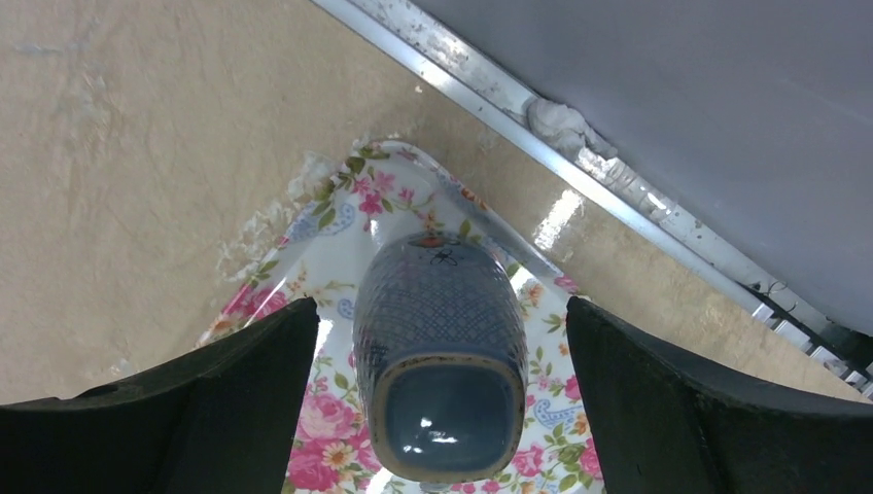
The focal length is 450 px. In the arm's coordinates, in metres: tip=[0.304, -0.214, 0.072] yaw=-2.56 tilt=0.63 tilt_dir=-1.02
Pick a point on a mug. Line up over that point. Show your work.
Mug: at (441, 345)
Spot straight below the gripper: (439, 332)
Error right in the image ≈ 0.000 m
Error up in the image ≈ 0.007 m, ignoring height (the point only appears below the landing spot because of the viewpoint)
Image right, in the arm's axes = (cos(yaw), sin(yaw)) = (cos(-2.56), sin(-2.56)) = (-0.836, -0.549)
Image up, in the arm's axes = (-sin(yaw), cos(yaw)) = (0.549, -0.836)
Move = error right · image right + error up · image up = 0.000 · (-0.836, -0.549) + 0.007 · (0.549, -0.836) = (0.004, -0.006) m
Target = tip + move = (0.304, -0.214) + (0.004, -0.006) = (0.308, -0.220) m
Length of the move = √(0.004² + (-0.006)²) = 0.007 m
Lined up before moving (within 0.02 m)? 0.007 < 0.02, so yes
